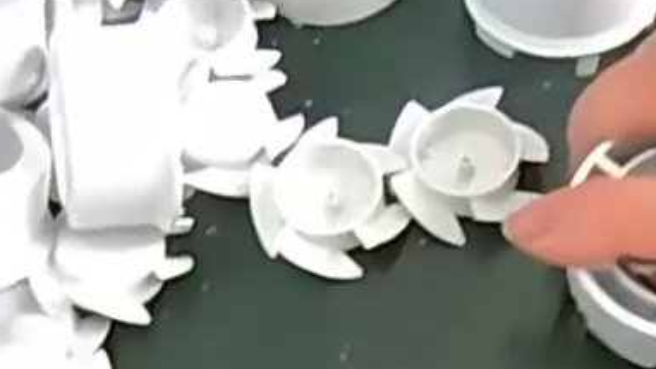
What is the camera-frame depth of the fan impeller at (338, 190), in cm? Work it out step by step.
Edges: (329, 119), (329, 280)
Actual size across the view ~ 4.3 cm
Apparent size = 280 - 119 = 161 px
Focal length ~ 1090 px
Depth = focal length * actual size / apparent size = 1090 * 4.3 / 161 = 29.1 cm
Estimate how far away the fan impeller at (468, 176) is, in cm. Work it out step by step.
Edges: (419, 226), (533, 129)
Actual size across the view ~ 4.0 cm
Apparent size = sqrt((533 - 419)**2 + (226 - 129)**2) = 150 px
Depth = focal length * actual size / apparent size = 1090 * 4.0 / 150 = 29.1 cm
